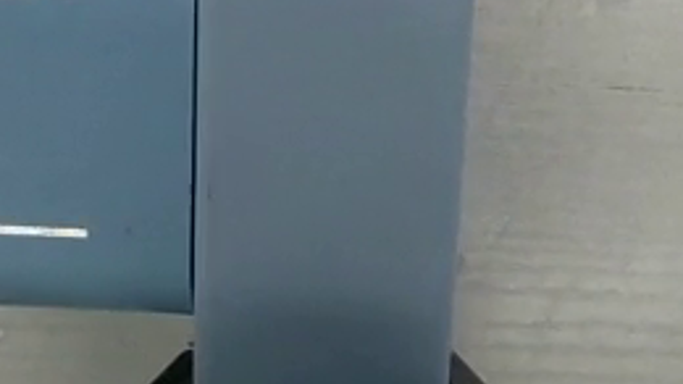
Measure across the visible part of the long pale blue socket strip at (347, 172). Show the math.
Physical span ≈ 2.7 cm
Opposite edges: (198, 170), (461, 175)
Span in the image = √((461 - 198)² + (175 - 170)²) = 263 px
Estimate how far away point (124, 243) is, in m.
0.108
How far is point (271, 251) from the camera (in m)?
0.106
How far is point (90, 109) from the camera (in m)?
0.105
